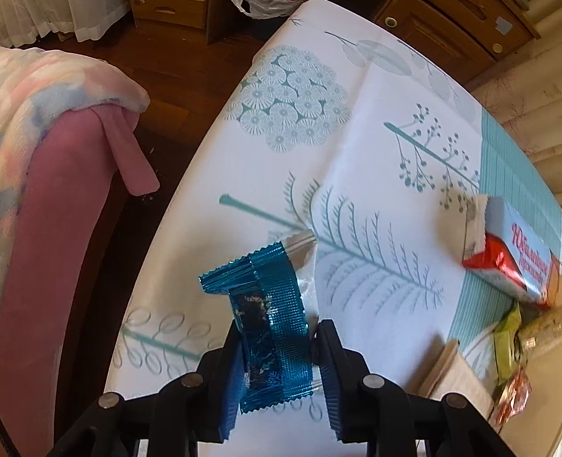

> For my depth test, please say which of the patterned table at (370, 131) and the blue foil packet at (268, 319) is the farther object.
patterned table
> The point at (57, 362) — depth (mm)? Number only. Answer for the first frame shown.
362
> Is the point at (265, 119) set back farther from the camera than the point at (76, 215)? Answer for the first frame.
no
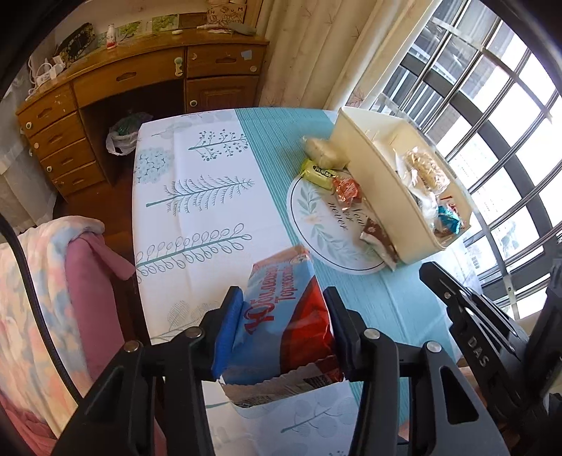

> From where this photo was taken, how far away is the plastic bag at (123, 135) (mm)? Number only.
843
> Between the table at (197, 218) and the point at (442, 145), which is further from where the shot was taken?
point at (442, 145)
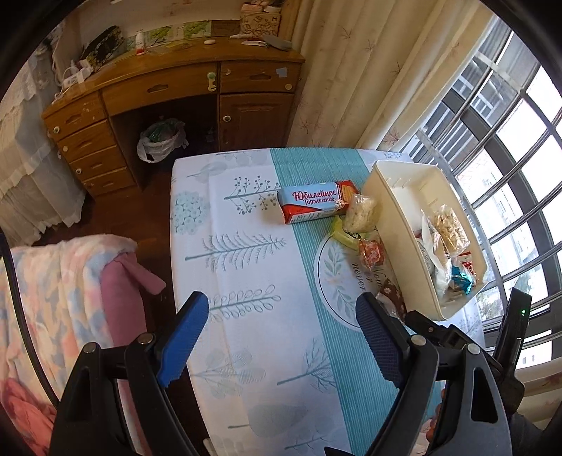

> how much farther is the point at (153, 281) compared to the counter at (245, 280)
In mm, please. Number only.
250
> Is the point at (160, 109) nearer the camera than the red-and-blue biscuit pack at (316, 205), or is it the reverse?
red-and-blue biscuit pack at (316, 205)
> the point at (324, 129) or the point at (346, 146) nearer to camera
point at (346, 146)
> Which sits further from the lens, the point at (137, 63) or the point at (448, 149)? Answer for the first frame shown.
point at (137, 63)
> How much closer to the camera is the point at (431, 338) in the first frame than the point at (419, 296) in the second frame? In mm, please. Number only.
138
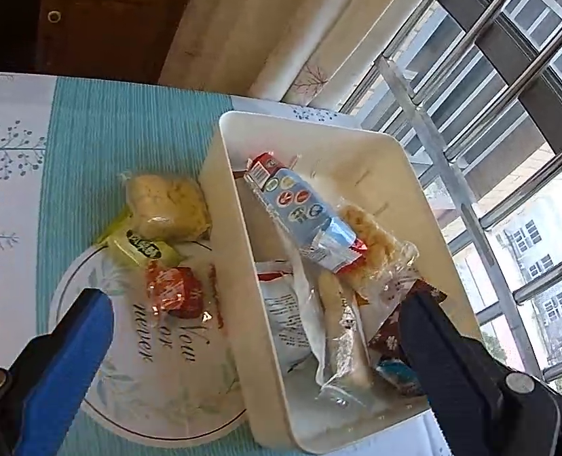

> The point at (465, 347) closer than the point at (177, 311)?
yes
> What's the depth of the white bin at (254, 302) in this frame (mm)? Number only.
316
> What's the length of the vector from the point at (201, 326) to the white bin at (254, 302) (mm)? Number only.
82
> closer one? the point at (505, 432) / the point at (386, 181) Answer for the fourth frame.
point at (505, 432)
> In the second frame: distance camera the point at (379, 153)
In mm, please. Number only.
299
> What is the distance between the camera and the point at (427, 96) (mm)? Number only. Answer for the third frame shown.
330
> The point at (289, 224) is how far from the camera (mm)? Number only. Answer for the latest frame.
365
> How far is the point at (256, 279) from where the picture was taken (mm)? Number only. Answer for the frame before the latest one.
322
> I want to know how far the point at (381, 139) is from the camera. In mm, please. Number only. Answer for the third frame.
499
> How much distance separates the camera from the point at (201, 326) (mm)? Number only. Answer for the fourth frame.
369
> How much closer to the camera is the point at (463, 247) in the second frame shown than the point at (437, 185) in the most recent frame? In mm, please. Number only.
231
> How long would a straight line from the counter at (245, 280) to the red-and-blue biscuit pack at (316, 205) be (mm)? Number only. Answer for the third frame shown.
166
